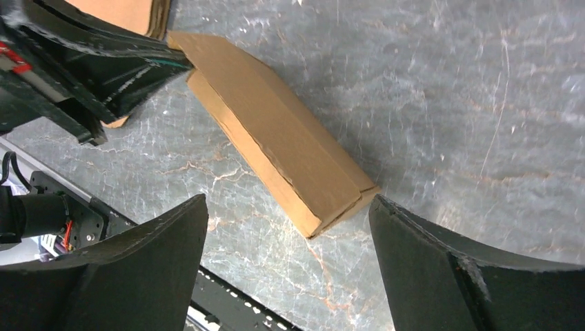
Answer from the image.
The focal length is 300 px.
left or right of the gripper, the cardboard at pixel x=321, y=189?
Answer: right
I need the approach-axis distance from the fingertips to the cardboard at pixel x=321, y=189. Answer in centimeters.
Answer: 3.5 centimeters
